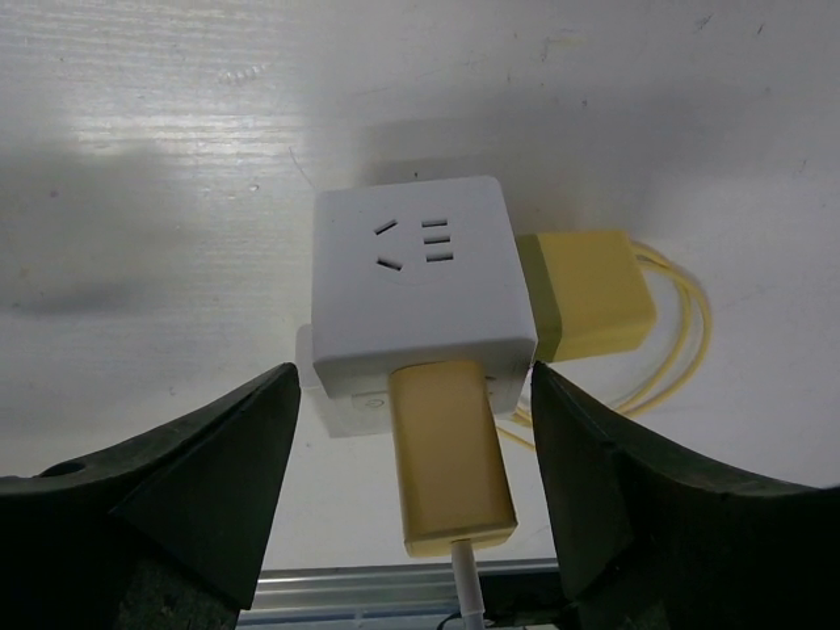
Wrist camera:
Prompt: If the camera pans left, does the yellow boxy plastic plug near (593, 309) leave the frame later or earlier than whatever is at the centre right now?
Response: earlier

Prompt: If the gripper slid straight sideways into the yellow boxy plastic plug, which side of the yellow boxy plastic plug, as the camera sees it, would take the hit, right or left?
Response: left

